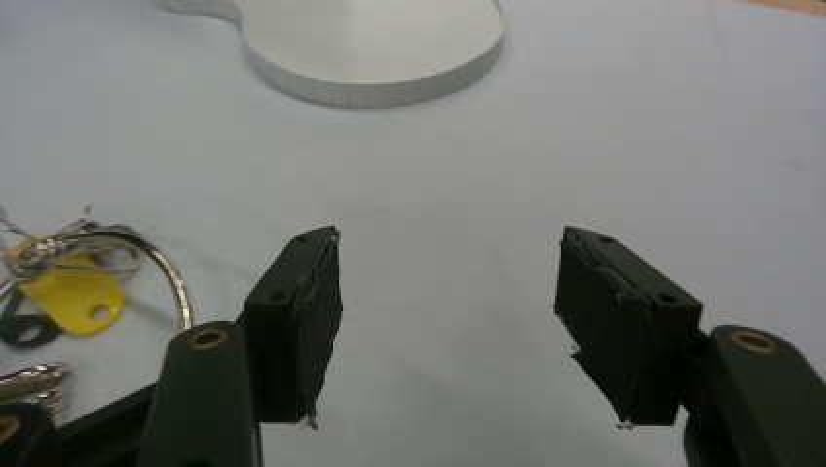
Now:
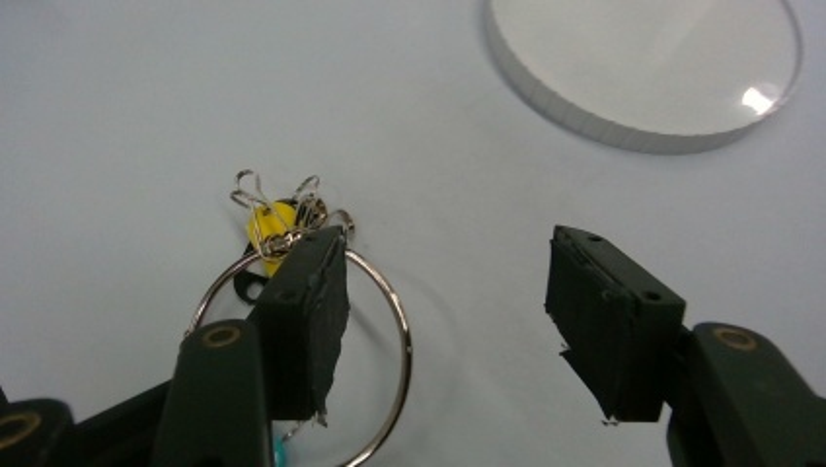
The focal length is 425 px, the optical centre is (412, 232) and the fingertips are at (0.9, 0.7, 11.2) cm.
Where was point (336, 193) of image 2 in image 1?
[111, 214]
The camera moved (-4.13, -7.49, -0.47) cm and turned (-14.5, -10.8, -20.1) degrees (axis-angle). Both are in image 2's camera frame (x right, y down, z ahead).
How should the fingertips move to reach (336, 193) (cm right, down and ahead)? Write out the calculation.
Match in image 1: (111, 214)
Lens distortion: small
With the camera's turn undone = (111, 214) rotated by (14.5, 10.8, 20.1) degrees = (242, 25)
Disparity in y = 25 - 193 = -168 px
Pixels from centre = 25 - 232 = -207 px
Depth = (focal length * move down - pixels from centre * move ahead) / disparity = (425 * (-7.49) - (-207) * (-0.47)) / (-168) = (-3183.25 - 97.29) / (-168) = -3280.54 / (-168) = 19.5 cm
Right of the camera = (x - centre x) * depth / focal length = (336 - 412) * 19.5 / 425 = -3.5 cm
Down from the camera = (y - centre y) * depth / focal length = (193 - 232) * 19.5 / 425 = -1.8 cm
Offset = (right, down, depth) - fingertips = (-3.5, -1.8, 19.5) - (0.9, 0.7, 11.2) = (-4.4, -2.5, 8.3) cm
Between the fingers? no
